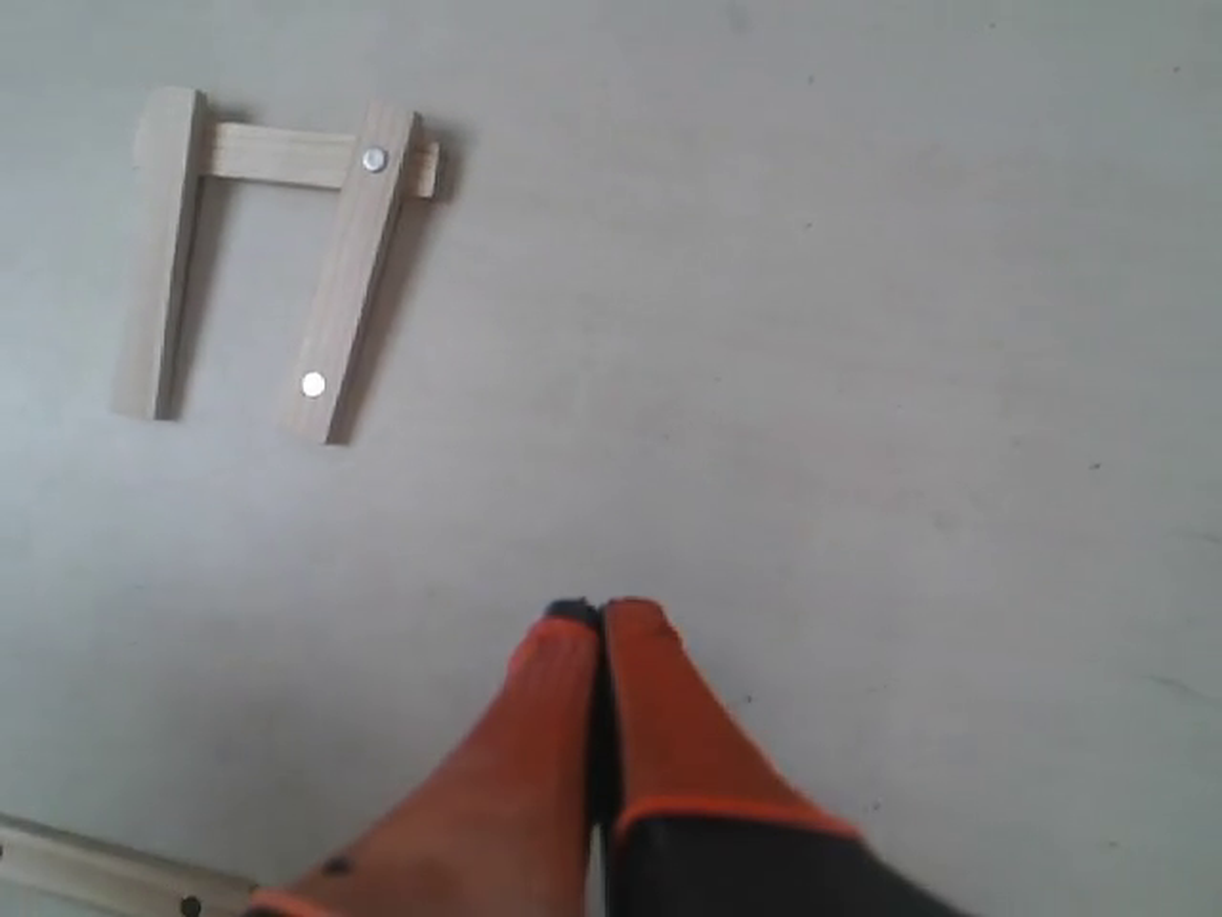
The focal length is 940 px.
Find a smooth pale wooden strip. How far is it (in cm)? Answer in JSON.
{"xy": [172, 125], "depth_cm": 31.4}
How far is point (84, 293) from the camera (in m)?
0.329
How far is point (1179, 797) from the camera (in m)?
0.256
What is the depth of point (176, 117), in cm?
31.4
